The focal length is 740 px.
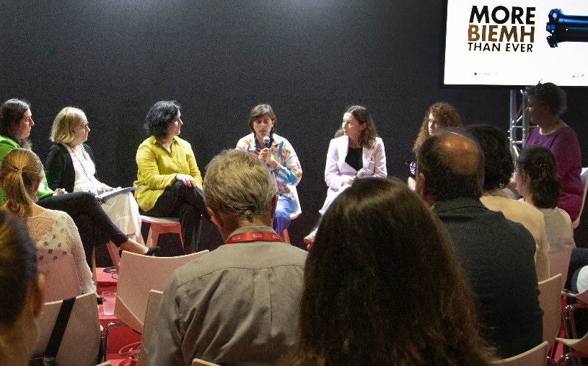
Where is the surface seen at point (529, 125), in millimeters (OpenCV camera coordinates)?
(2159, -526, 6904)

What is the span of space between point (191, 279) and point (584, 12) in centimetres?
565

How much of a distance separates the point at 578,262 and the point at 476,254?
112 inches

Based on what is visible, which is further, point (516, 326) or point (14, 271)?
point (516, 326)

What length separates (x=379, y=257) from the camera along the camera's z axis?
126cm

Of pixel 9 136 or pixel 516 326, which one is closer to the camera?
pixel 516 326

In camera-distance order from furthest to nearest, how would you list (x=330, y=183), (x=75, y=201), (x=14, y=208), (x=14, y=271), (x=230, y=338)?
(x=330, y=183) → (x=75, y=201) → (x=14, y=208) → (x=230, y=338) → (x=14, y=271)

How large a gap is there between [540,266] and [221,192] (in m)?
1.44

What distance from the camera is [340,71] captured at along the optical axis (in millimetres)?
7157

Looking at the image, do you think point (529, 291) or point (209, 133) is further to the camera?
point (209, 133)

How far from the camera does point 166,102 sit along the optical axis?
6.16 meters

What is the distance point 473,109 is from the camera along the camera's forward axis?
7527mm

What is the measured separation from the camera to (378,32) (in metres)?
7.20

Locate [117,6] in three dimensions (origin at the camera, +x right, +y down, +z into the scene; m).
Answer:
(-1.60, -1.60, 6.52)

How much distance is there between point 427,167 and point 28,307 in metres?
1.61

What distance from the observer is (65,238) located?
346cm

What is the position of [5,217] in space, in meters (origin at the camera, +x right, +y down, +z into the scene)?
(-0.52, 0.06, 1.31)

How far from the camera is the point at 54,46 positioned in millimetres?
6399

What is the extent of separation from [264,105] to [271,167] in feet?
2.25

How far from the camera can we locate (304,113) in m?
7.12

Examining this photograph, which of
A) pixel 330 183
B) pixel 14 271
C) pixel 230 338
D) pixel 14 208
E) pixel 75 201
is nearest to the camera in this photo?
pixel 14 271

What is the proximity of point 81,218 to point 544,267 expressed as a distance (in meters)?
3.31

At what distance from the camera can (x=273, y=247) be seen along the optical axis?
2.20 meters
